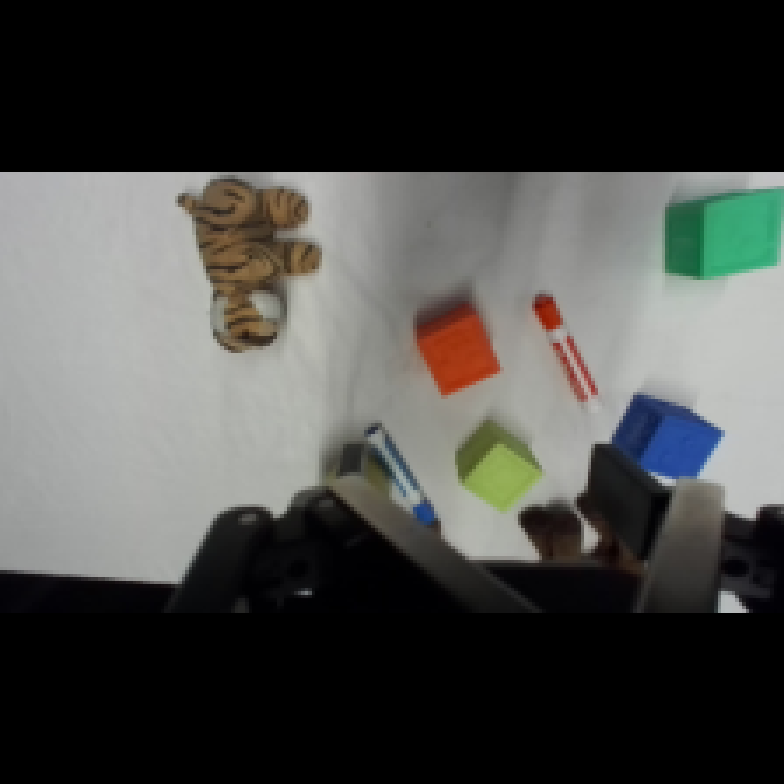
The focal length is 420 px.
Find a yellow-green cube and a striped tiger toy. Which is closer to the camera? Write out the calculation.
Yellow-green cube: at (495, 467), depth ≈ 39.2 cm
Striped tiger toy: at (239, 222), depth ≈ 31.2 cm
Comparison: 31.2 < 39.2
Closer to the camera: striped tiger toy
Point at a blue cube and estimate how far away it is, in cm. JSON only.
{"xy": [666, 439], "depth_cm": 37.2}
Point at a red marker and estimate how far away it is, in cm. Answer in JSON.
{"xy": [572, 362], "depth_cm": 39.2}
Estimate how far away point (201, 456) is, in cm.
46.1
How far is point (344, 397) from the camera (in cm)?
42.9
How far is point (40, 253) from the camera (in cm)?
38.8
